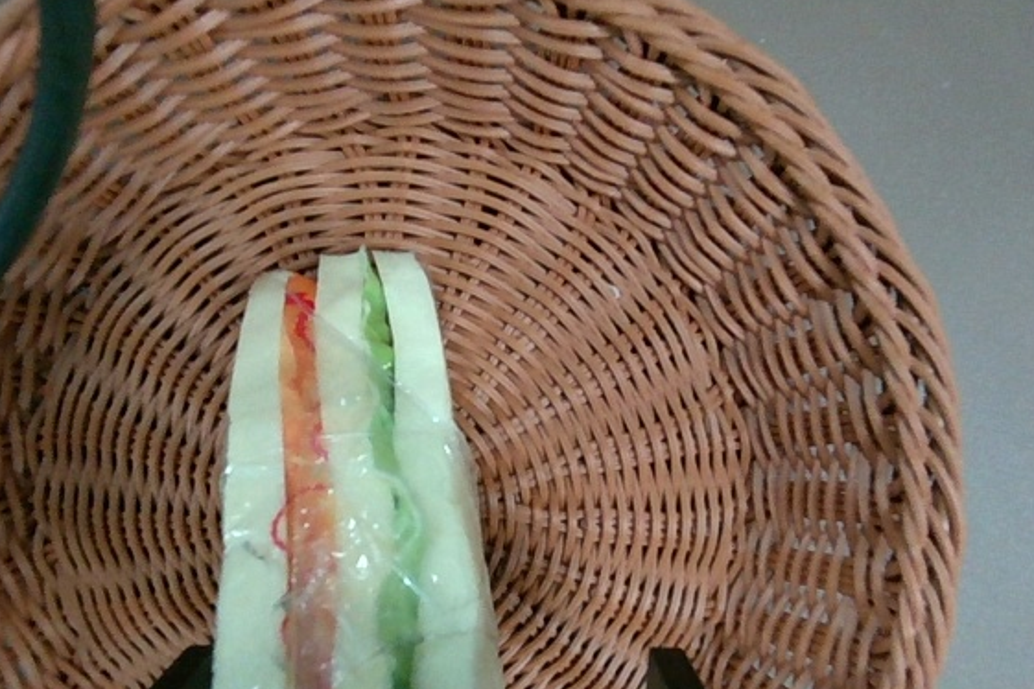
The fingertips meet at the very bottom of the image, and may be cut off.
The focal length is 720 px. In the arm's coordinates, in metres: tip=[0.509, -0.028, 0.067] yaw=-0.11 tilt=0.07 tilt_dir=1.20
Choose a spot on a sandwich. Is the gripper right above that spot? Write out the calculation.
Sandwich: pixel (352, 586)
Where the gripper would land: (442, 658)
Error right in the image ≈ -0.015 m
Error up in the image ≈ 0.027 m
Image right, in the arm's axes = (cos(yaw), sin(yaw)) = (cos(-0.11), sin(-0.11)) = (0.994, -0.110)
Image up, in the arm's axes = (-sin(yaw), cos(yaw)) = (0.110, 0.994)
Move = error right × image right + error up × image up = -0.015 × (0.994, -0.110) + 0.027 × (0.110, 0.994) = (-0.012, 0.028) m
New position = tip + move = (0.509, -0.028) + (-0.012, 0.028) = (0.497, 0.000) m
Length of the move = √((-0.012)² + 0.028²) = 0.030 m
Lined up (within 0.02 m)? 0.030 ≥ 0.02, so no
